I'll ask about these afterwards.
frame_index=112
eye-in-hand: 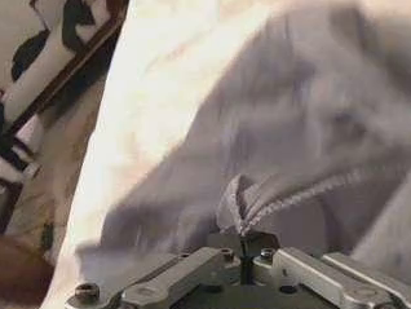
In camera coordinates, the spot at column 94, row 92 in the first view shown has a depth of 11.5ft.
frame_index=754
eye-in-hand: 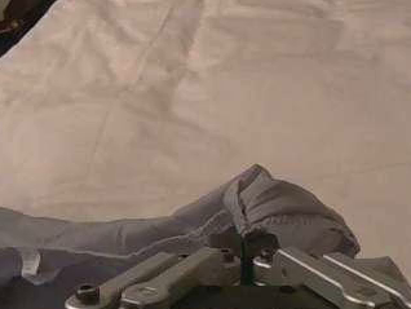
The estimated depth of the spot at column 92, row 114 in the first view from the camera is 10.7ft.
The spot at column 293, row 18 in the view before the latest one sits 1.2ft from the camera.
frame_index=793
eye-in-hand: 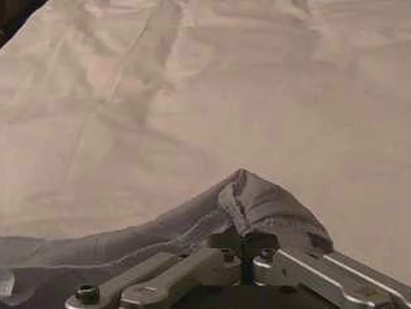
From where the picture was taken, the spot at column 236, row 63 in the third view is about 2.8ft away.
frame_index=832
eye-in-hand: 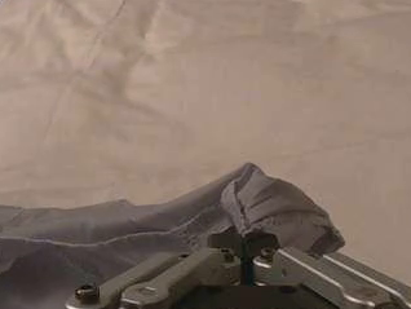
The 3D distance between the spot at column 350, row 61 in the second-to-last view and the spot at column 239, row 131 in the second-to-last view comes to 0.7ft.
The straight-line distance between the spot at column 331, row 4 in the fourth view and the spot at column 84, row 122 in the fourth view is 1.5ft.
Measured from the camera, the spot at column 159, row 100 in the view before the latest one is 2.6ft away.
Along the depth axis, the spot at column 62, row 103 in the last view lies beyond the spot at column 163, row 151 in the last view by 0.4ft.
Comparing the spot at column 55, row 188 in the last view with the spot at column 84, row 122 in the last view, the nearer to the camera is the spot at column 55, row 188 in the last view.
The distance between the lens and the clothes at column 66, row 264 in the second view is 1.2ft.
